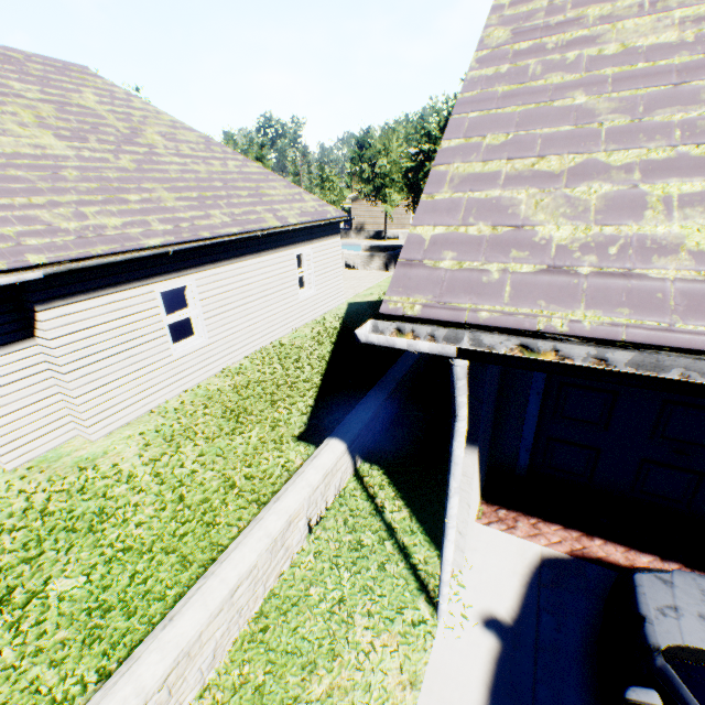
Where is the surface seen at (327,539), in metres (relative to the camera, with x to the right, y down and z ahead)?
(-0.33, 2.50, 4.73)

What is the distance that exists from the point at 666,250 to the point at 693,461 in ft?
13.1

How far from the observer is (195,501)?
5438 millimetres

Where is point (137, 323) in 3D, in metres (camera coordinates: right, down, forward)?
(-4.49, -0.61, 7.35)

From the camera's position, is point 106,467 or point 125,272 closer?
point 106,467

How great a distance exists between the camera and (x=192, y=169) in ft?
31.9

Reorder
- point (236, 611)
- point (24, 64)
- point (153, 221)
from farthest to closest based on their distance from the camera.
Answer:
point (24, 64), point (153, 221), point (236, 611)

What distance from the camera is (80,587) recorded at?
4.32 metres

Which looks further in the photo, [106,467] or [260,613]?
[106,467]

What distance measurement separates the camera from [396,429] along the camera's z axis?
6.92 metres

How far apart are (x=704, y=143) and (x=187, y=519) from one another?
261 inches

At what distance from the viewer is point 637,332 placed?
190 centimetres

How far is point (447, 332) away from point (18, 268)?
6.55 m

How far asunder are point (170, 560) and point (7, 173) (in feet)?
23.7

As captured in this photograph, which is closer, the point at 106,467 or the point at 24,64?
the point at 106,467

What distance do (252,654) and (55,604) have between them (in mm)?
2555

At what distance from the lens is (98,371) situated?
22.4 ft

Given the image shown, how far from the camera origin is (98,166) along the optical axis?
7.72 meters

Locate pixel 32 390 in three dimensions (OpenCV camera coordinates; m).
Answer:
(-5.81, 0.69, 6.39)

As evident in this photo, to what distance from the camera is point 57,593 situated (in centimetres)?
425

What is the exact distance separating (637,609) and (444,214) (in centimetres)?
364

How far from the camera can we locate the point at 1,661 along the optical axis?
11.9 feet

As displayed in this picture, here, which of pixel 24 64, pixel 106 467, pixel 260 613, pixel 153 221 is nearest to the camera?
pixel 260 613
